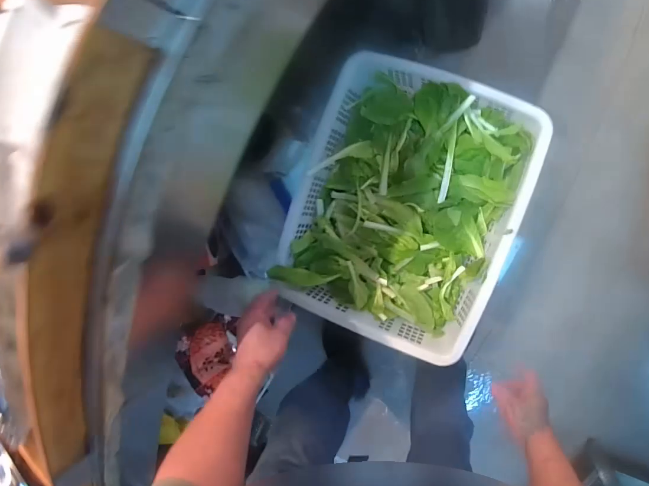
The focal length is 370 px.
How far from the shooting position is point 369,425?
1.11m

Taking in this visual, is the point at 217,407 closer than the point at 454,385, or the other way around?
the point at 217,407

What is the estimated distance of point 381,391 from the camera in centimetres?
107.9

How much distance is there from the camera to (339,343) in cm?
103.5

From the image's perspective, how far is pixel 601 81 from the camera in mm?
763

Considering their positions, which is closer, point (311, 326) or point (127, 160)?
point (127, 160)

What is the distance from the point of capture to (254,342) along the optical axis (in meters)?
0.46

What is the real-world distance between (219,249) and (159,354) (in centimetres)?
48.7

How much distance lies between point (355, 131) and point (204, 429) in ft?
1.88

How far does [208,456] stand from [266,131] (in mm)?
622

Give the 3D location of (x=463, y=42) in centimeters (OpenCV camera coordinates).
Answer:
(33.3, -52.7, 79.0)

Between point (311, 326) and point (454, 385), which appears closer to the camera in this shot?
point (454, 385)

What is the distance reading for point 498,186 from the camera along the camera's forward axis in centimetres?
60.3

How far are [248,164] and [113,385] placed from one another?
566mm

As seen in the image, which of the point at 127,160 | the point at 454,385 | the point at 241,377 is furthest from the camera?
the point at 454,385

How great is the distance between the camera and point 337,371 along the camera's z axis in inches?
37.08

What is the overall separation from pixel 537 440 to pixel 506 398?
0.283ft

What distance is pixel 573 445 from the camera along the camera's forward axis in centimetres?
91.8

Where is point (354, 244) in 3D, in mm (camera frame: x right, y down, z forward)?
(58, 2, 697)

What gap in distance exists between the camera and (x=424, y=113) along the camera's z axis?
62.3 cm

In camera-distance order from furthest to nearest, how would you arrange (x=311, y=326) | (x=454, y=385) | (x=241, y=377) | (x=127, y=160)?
(x=311, y=326), (x=454, y=385), (x=241, y=377), (x=127, y=160)

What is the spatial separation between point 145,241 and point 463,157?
1.762 feet

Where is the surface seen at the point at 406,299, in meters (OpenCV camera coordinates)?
(0.162, 0.113, 0.709)
